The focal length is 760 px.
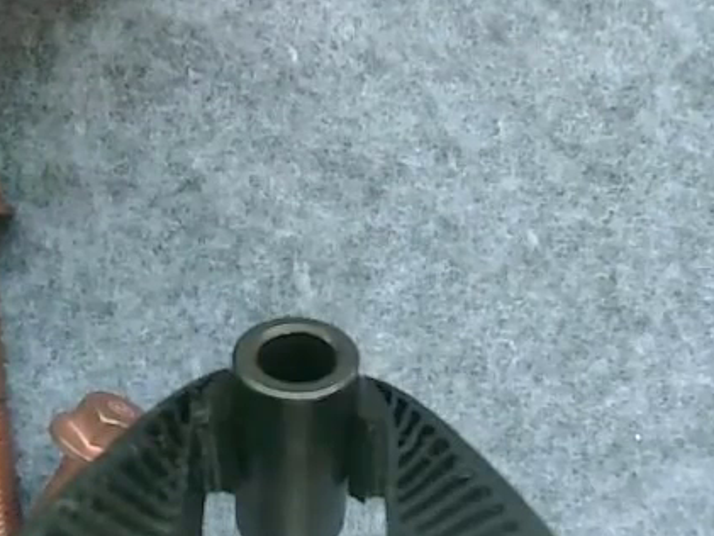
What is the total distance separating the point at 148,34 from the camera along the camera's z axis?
6.36 inches

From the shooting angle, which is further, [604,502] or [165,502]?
[604,502]

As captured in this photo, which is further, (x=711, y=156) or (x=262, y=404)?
(x=711, y=156)

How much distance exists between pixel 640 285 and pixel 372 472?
0.239ft

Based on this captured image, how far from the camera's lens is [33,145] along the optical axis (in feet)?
0.529

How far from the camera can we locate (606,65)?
0.512 feet

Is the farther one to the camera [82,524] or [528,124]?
[528,124]

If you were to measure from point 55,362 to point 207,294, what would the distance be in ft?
0.110

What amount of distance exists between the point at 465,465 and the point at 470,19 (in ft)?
0.315

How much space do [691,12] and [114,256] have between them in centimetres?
12.9

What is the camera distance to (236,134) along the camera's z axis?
6.26 inches

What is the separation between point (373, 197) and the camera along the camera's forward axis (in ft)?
0.514

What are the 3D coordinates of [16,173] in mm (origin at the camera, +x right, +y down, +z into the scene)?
(-70, -19, 161)

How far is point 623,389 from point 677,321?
0.018 meters

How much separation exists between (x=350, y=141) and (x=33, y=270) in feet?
0.230

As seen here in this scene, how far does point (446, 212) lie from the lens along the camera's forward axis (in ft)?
0.511

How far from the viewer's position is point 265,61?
16.0cm

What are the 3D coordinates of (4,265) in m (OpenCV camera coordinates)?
(-0.072, -0.001, 0.160)

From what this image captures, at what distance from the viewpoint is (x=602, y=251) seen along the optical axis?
154 millimetres

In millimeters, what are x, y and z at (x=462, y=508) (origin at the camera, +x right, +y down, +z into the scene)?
(13, 30, 96)

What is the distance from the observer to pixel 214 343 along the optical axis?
15.7 centimetres
